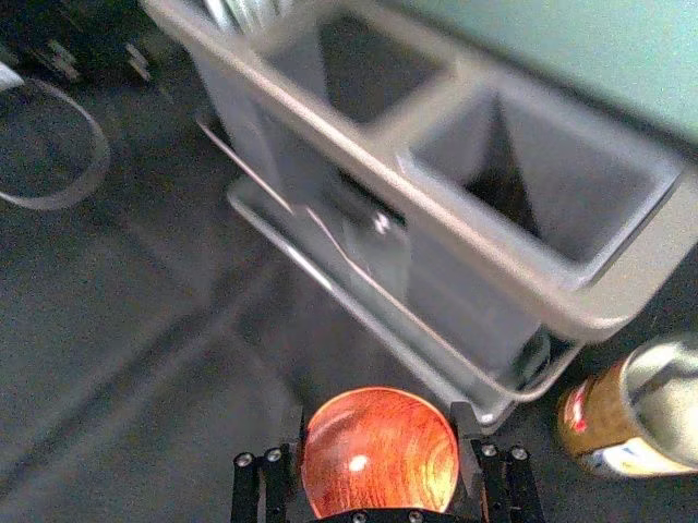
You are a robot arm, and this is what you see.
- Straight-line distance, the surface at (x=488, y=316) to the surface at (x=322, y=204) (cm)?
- roughly 18.6 centimetres
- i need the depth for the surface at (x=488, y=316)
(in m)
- roughly 0.159 metres
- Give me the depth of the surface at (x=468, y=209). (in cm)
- roughly 11.9 centimetres
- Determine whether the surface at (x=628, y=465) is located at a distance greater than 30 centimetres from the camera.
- nope
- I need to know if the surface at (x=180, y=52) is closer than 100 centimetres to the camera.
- yep
